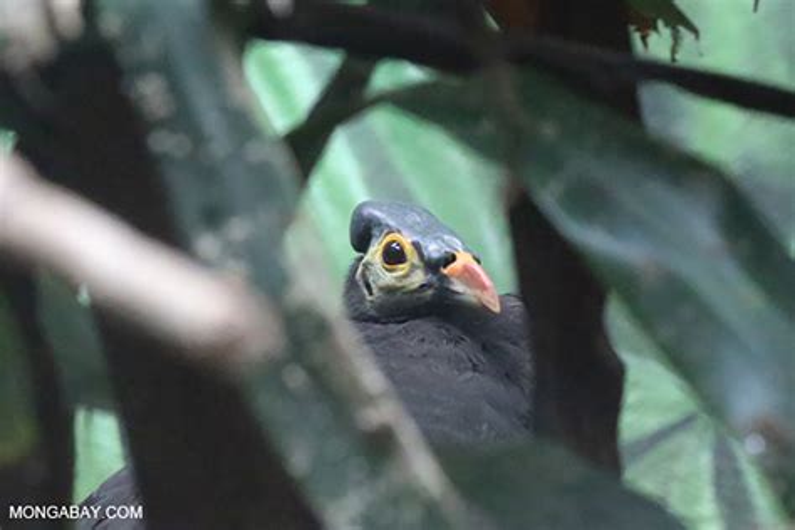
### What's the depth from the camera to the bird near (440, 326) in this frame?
4.9 feet

